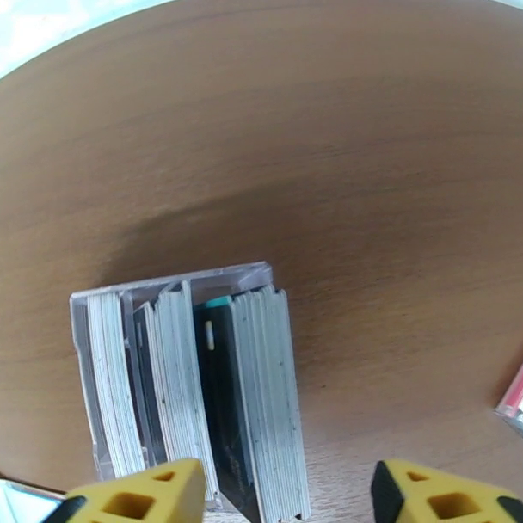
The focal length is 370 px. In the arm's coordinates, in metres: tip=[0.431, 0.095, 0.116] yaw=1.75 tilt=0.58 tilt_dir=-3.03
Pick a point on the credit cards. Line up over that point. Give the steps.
Credit cards: pixel (257, 388)
Going straight down, the gripper lands at: (306, 434)
Offset right in the image ≈ -0.016 m
Offset up in the image ≈ 0.017 m
Image right, in the arm's axes = (cos(yaw), sin(yaw)) = (cos(1.75), sin(1.75)) = (-0.178, 0.984)
Image up, in the arm's axes = (-sin(yaw), cos(yaw)) = (-0.984, -0.178)
Move = offset right × image right + offset up × image up = -0.016 × (-0.178, 0.984) + 0.017 × (-0.984, -0.178) = (-0.014, -0.019) m
Goal = tip + move = (0.431, 0.095) + (-0.014, -0.019) = (0.417, 0.076) m
Length of the move = √((-0.014)² + (-0.019)²) = 0.024 m
Lined up before moving (within 0.02 m)? 0.024 ≥ 0.02, so no
